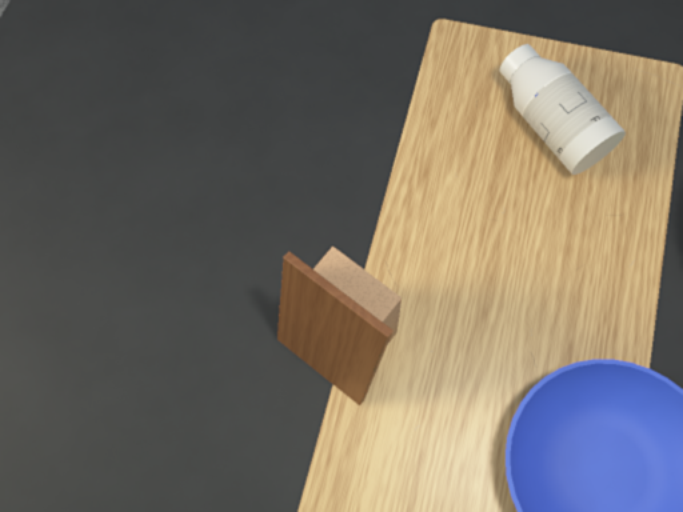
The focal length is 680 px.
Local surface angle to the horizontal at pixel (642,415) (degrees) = 31
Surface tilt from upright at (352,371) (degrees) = 14
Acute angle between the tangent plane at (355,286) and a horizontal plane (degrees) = 0
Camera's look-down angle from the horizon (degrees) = 70
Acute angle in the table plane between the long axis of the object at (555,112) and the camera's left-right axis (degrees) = 58
